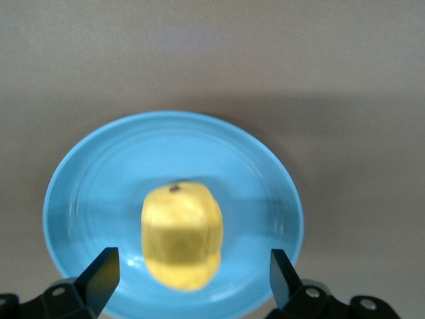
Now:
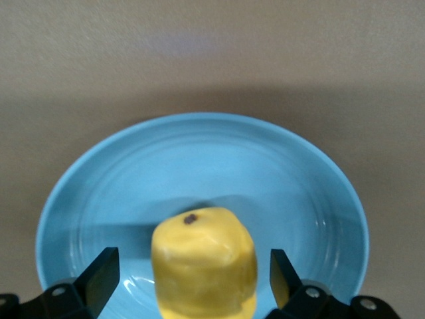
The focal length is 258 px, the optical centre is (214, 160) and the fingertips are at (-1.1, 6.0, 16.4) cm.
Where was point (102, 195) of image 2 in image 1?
[96, 173]
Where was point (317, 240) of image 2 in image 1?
[267, 215]
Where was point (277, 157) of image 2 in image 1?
[238, 151]
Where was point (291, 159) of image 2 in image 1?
[249, 153]
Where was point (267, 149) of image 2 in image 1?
[230, 144]
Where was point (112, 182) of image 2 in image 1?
[104, 163]
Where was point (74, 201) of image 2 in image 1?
[72, 179]
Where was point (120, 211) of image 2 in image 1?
[111, 187]
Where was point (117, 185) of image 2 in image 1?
[108, 165]
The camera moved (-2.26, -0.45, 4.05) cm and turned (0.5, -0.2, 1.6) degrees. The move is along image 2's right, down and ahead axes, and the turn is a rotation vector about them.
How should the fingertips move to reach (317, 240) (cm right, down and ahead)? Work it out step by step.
Same point in image 1: (267, 215)
Lens distortion: small
Corrected for the turn = (267, 215) rotated by (-0.5, 0.2, -1.6) degrees = (270, 216)
Parallax in x = 270 - 317 = -47 px
Pixels from centre = 270 - 214 = 56 px
Depth = (focal length * move right - pixels from centre * move ahead) / parallax = (258 * (-2.26) - 56 * 4.05) / (-47) = (-583.08 - 226.8) / (-47) = -809.88 / (-47) = 17.2 cm
Right of the camera = (x - centre x) * depth / focal length = (317 - 214) * 17.2 / 258 = 6.9 cm
Down from the camera = (y - centre y) * depth / focal length = (240 - 160) * 17.2 / 258 = 5.3 cm
Offset = (right, down, depth) - fingertips = (6.9, 5.3, 17.2) - (-1.1, 6.0, 16.4) = (8.0, -0.7, 0.8) cm
Is that point where the fingertips would close? no
